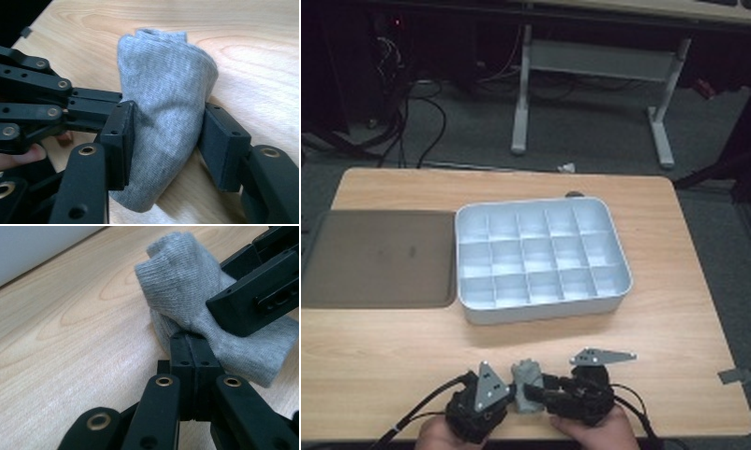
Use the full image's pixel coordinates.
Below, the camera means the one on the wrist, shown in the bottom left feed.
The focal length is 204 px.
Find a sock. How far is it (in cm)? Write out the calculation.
Position in the image: (178, 286)
Edge pixels: (141, 262), (278, 375)
Size in the image = √((278 - 141)² + (375 - 262)²) = 178 px
True size ≈ 7.6 cm
Depth = focal length × true size / size in the image = 204 × 7.6 / 178 = 8.7 cm
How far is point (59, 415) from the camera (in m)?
0.097
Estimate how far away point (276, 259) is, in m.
0.076
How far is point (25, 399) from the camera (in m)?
0.100
